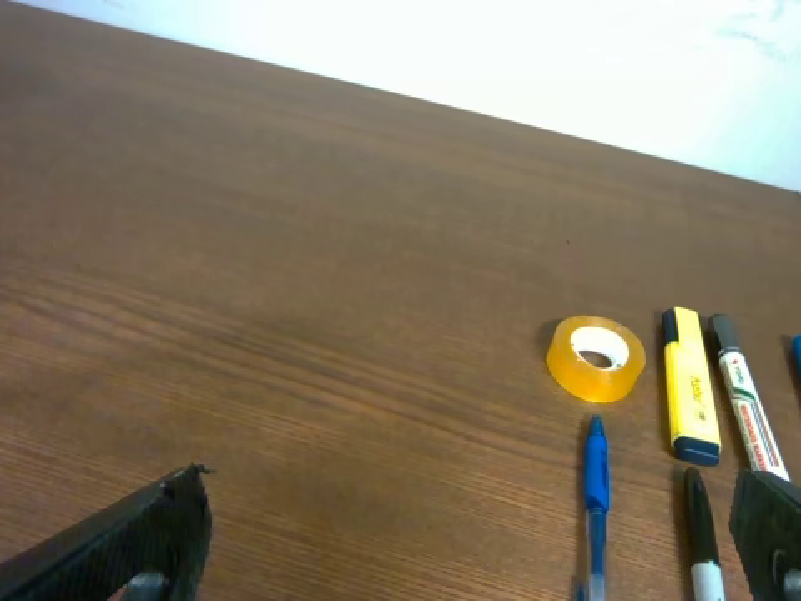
<question>If a tag for the gripper must sit beside it facing the yellow tape roll, should it go on the gripper's right or left side?</question>
<answer>Right.</answer>
<question>To push the yellow tape roll off the nearer of the photo's left and right edges, which side of it do I poke, left or right?</question>
<answer>Left.</answer>
<question>Measuring in pixels up from the bottom edge of the photo, is the black pen at <693, 498> at a lesser height than the yellow tape roll?</question>
<answer>Yes.</answer>
